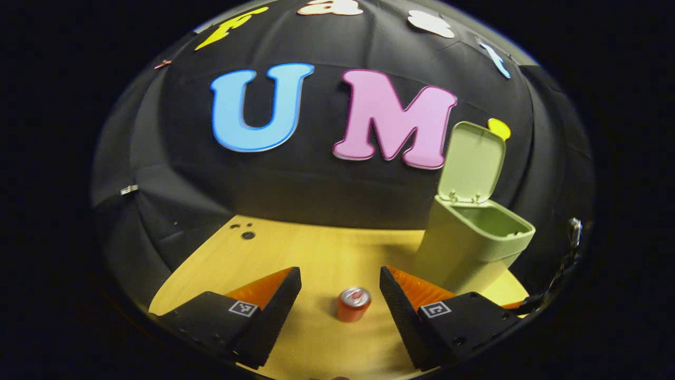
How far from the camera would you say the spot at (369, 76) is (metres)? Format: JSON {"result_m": 0.358}
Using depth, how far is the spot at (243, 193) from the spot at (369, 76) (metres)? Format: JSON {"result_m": 0.608}
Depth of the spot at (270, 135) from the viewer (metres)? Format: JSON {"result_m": 0.442}
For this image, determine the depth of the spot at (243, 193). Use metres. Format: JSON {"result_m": 0.557}
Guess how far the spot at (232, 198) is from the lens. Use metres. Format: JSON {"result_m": 0.571}
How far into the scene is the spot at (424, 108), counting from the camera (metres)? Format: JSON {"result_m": 0.386}
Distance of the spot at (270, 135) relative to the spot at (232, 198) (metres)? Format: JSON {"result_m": 0.331}
